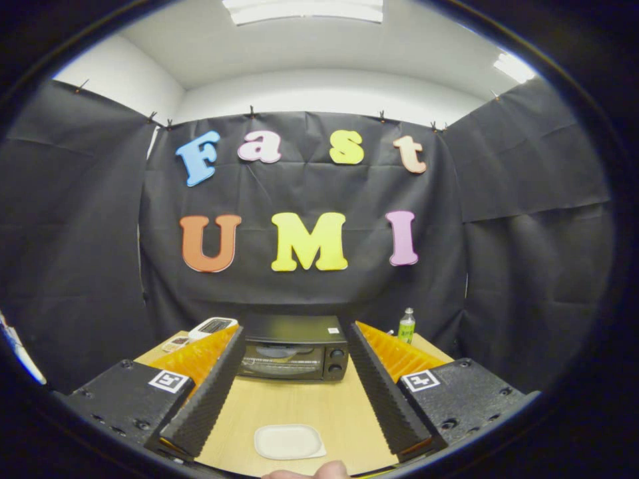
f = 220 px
Give me the depth of the black toaster oven at pixel (293, 349). (in centimetres) Roughly is fine. Answer: The z-distance from the camera to the black toaster oven at pixel (293, 349) is 49cm.
From where this photo was taken, how far away is the spot at (242, 223)? (in centimetres) Roughly is fine. Answer: The spot at (242, 223) has a depth from the camera of 99cm.
The black toaster oven at pixel (293, 349) and the spot at (474, 173): distance? (in centimetres) Roughly is fine. Answer: The real-world distance between the black toaster oven at pixel (293, 349) and the spot at (474, 173) is approximately 132cm.
Range to the green label at pixel (407, 329)? (in centimetres) Roughly is fine. Answer: The distance from the camera to the green label at pixel (407, 329) is 68cm.
What's nearer the camera in this picture, the wooden table at pixel (299, 406) or the spot at (419, 234)? Answer: Measured from the camera, the closer of the wooden table at pixel (299, 406) and the spot at (419, 234) is the wooden table at pixel (299, 406).
Give me the range from the camera to the spot at (213, 96). (in centimetres) Roughly is fine. Answer: The image puts the spot at (213, 96) at a depth of 116cm.
How far away does the spot at (225, 237) sit from the point where this was shot? (in centimetres) Roughly is fine. Answer: The depth of the spot at (225, 237) is 95cm.
Identify the one closer to the camera: the spot at (299, 98) or the spot at (268, 294). Answer: Between the spot at (268, 294) and the spot at (299, 98), the nearer to the camera turns out to be the spot at (268, 294).
